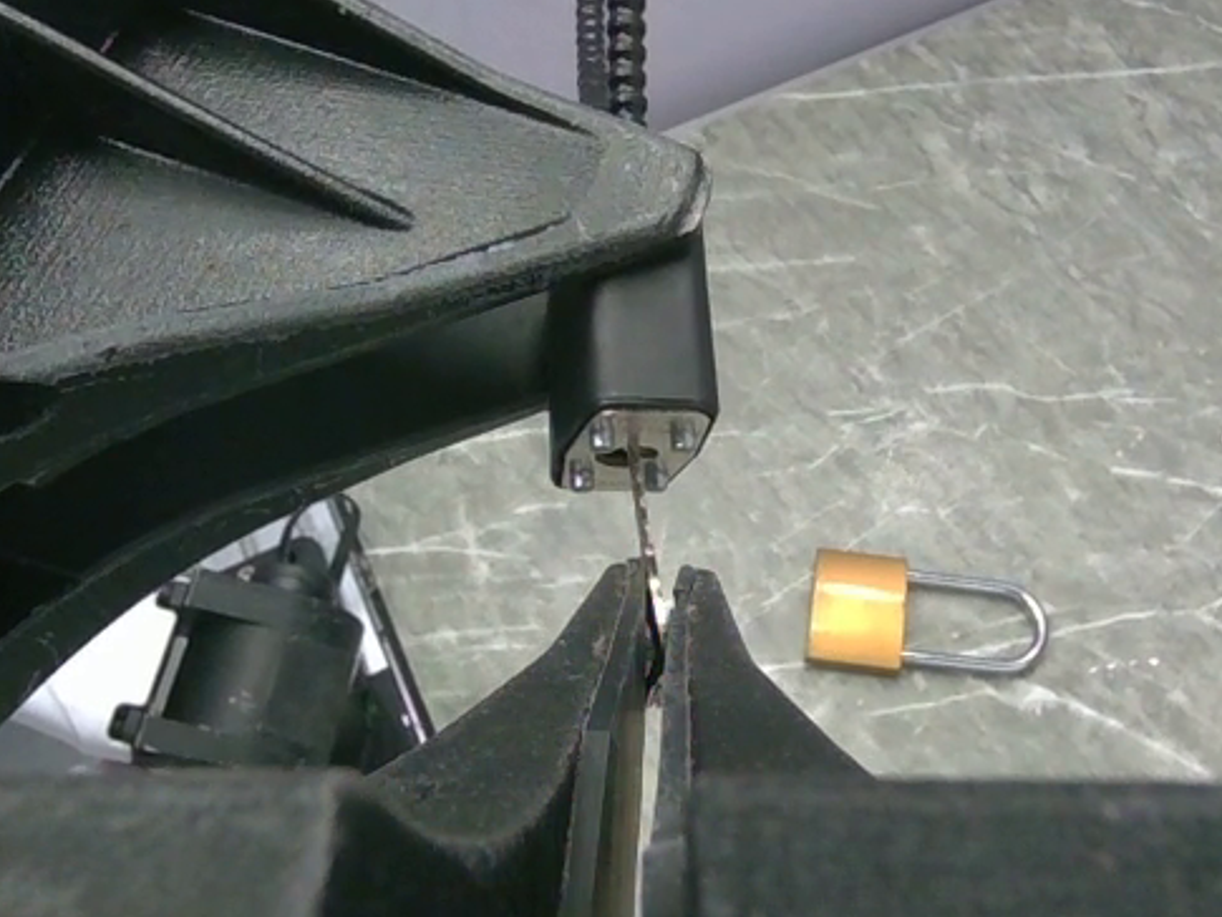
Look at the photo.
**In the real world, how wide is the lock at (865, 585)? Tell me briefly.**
Maybe 1.8 inches.

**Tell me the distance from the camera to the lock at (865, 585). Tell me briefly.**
I'd estimate 20.7 inches.

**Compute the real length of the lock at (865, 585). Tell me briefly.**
4.6 inches end to end.

